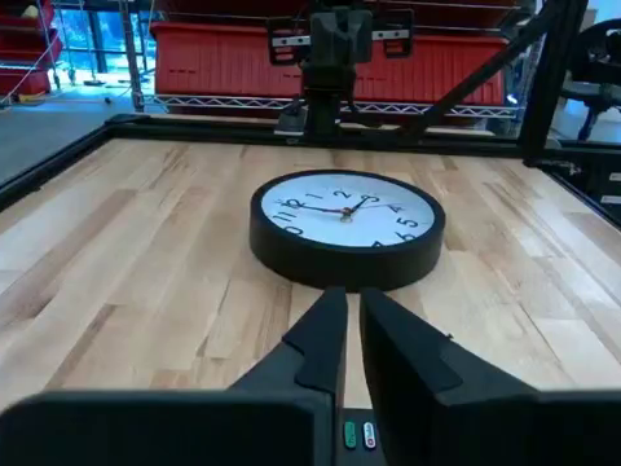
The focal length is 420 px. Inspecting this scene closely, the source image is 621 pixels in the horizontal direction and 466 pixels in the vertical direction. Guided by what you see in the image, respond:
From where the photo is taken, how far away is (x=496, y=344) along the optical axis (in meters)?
0.344

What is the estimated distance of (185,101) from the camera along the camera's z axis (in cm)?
140.8

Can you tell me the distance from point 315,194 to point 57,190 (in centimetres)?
36.6

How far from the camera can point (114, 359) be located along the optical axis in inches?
12.92

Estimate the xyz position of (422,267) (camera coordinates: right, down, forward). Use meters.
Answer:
(0.112, 0.034, 0.418)

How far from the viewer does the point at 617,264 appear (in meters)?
0.462

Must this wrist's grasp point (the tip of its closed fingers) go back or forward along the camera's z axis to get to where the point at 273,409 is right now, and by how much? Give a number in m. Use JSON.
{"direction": "back", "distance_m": 0.075}

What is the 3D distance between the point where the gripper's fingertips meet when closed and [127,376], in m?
0.265

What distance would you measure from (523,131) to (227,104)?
96.9cm

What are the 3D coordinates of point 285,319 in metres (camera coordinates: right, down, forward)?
(-0.022, 0.076, 0.370)

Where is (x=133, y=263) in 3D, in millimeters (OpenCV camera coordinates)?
(-183, 32, 435)

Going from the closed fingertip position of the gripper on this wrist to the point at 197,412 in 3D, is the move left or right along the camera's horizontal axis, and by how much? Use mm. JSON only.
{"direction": "left", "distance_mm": 21}

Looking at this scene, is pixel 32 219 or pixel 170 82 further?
pixel 170 82

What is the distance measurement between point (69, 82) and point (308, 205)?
4.682 meters

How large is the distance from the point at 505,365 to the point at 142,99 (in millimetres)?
1334

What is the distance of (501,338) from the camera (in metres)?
0.352

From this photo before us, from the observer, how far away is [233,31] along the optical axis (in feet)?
4.466

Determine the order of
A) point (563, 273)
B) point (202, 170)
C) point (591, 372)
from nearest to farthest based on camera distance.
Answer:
point (591, 372) < point (563, 273) < point (202, 170)

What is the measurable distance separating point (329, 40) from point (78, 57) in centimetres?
452.9

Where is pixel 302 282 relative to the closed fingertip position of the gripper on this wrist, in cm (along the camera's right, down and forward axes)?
(-2.0, 2.9, 30.5)

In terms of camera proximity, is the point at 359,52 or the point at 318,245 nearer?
the point at 318,245

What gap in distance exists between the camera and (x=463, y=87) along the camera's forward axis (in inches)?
27.59

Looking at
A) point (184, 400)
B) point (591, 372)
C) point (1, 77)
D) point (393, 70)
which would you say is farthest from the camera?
point (1, 77)

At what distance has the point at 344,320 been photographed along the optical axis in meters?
0.082

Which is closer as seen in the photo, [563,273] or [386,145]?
[563,273]

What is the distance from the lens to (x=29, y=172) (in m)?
0.577

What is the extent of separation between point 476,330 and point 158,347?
10.55 inches
